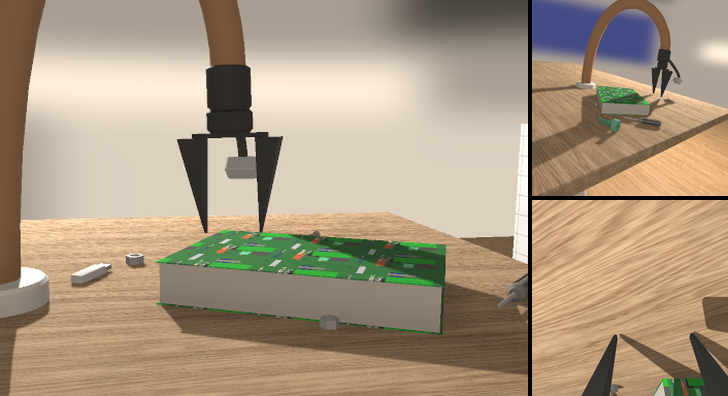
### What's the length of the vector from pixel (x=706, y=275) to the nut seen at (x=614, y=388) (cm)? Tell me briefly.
24.0 cm or so.

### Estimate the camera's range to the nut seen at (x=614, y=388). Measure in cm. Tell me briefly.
It's 21.5 cm away.

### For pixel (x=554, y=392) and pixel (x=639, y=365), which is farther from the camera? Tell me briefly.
The farther one is pixel (x=554, y=392).

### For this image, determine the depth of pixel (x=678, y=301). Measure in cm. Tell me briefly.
About 9.2 cm from the camera.

